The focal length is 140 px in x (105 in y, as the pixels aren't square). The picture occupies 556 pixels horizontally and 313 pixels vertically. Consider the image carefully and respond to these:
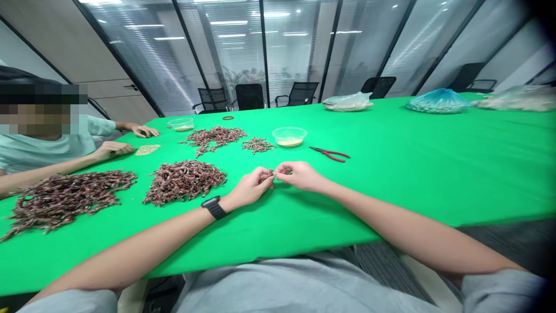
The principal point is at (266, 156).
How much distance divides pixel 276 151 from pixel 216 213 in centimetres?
34.2

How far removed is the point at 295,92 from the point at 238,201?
2.472m

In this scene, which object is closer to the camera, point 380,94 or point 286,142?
point 286,142

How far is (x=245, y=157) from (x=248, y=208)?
25.1 centimetres

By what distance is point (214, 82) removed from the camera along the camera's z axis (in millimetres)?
3197

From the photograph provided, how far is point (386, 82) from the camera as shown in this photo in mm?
1516

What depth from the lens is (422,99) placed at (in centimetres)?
80.6

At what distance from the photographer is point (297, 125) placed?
0.781 meters

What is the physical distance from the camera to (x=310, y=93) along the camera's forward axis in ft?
7.127

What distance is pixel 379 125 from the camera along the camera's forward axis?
26.59 inches

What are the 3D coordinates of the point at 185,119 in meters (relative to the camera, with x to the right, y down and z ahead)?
(-0.482, -0.291, 0.812)

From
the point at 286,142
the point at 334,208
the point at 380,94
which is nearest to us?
the point at 334,208

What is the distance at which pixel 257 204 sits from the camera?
1.064 feet

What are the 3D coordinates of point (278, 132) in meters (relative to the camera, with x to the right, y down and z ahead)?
(0.047, -0.131, 0.572)

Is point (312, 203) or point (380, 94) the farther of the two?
point (380, 94)

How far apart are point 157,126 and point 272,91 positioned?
410.6 cm

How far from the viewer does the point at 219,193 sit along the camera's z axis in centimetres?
37.6

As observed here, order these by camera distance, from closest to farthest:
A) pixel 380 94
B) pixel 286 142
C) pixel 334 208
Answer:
1. pixel 334 208
2. pixel 286 142
3. pixel 380 94

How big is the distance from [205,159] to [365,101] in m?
1.051

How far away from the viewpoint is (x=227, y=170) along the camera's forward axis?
45.9cm

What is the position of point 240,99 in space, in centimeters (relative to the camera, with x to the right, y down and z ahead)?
(-43.1, -120.1, 218.3)

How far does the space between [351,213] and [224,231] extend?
10.57 inches

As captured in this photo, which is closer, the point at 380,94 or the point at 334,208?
the point at 334,208
